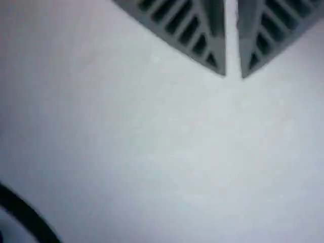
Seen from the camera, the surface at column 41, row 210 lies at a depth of 0.158m.
